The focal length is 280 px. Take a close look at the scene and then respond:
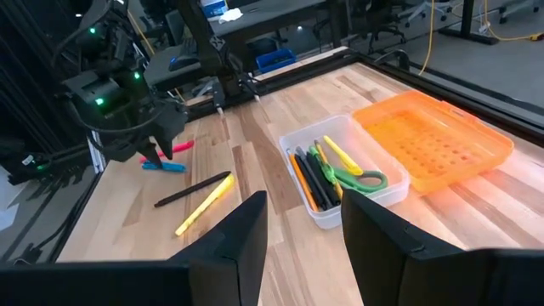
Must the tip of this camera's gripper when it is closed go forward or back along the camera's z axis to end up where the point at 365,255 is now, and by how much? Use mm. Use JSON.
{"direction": "back", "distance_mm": 29}

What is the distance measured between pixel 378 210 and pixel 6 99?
124.14 inches

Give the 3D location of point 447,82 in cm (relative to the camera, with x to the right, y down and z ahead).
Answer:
(140.7, -58.5, 225.1)

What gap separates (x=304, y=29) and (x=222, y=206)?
11.297 ft

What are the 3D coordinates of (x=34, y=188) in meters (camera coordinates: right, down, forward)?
(-2.447, 0.356, 2.739)

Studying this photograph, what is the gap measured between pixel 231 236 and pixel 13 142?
926mm

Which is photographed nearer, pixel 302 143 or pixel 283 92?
pixel 302 143

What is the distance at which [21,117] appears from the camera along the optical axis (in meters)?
2.333

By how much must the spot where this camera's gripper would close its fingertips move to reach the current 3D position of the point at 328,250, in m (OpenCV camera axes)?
(0.051, 0.097, 0.217)

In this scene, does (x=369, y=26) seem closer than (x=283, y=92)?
No

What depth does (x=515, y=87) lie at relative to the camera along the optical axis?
1.944m

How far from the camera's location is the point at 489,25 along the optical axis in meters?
2.865

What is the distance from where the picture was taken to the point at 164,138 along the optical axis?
50.2cm

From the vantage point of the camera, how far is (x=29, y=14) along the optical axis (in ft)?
7.041

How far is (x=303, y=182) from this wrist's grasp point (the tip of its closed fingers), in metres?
0.313

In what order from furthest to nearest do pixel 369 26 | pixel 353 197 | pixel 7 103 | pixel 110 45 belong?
pixel 369 26 > pixel 7 103 > pixel 110 45 > pixel 353 197

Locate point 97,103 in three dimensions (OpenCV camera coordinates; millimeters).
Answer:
(-270, -75, 409)

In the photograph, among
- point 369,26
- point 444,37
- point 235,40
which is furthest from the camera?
point 369,26

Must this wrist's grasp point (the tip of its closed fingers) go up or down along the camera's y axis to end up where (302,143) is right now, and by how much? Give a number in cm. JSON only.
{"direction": "up", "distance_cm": 3.6}

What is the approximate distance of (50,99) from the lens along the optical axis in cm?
239.8

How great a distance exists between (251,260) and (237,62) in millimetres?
728

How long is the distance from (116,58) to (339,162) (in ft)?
1.261

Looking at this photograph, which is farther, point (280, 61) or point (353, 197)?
point (280, 61)

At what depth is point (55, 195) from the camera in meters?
2.512

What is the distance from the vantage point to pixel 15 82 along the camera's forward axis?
7.306 feet

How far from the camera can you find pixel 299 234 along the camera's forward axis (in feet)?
1.167

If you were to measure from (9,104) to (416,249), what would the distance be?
10.424 feet
